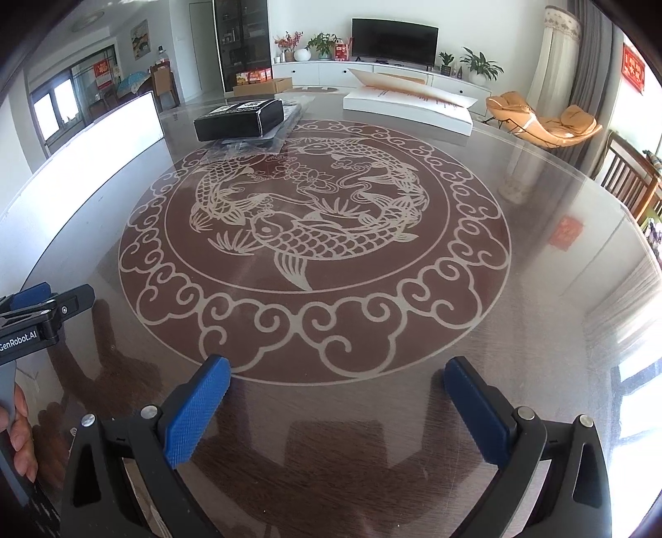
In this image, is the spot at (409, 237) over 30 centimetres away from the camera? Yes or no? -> No
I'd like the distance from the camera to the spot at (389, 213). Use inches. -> 7.0
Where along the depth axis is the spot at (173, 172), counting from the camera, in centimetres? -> 23.5
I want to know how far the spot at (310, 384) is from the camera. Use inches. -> 4.3
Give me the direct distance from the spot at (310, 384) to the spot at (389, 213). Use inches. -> 5.1
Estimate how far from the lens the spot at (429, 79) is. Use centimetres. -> 175.4
